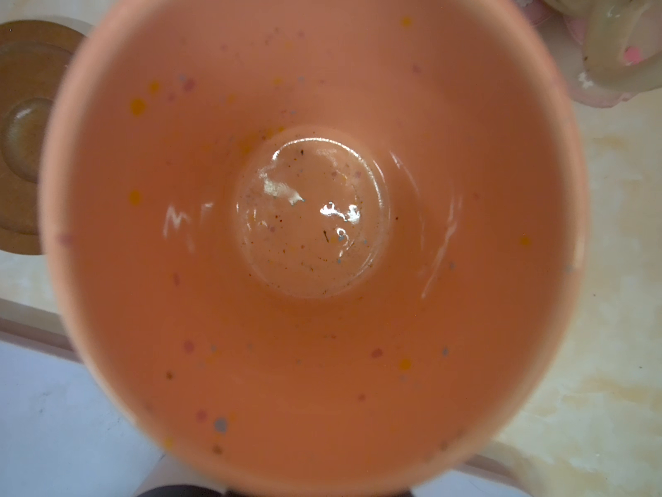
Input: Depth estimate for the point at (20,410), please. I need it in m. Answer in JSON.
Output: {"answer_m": 0.144}
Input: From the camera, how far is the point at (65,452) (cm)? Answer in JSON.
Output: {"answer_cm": 14.7}
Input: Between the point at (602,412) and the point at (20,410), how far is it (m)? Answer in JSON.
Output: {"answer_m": 0.323}
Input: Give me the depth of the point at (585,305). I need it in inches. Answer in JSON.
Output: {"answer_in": 6.6}
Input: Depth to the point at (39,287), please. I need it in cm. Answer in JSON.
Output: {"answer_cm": 14.3}
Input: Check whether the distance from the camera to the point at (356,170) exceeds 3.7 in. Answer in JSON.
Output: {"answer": true}
